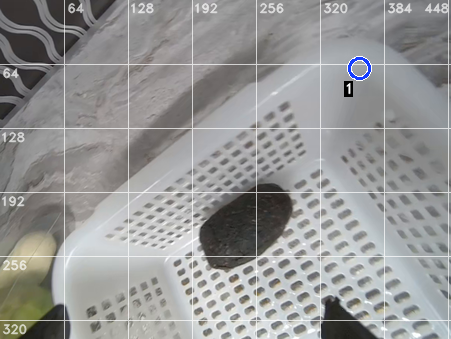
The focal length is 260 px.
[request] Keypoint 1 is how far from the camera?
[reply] 5.3 inches
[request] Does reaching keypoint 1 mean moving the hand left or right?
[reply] Right
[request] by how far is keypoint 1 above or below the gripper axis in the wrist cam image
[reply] Up by 2.8 inches
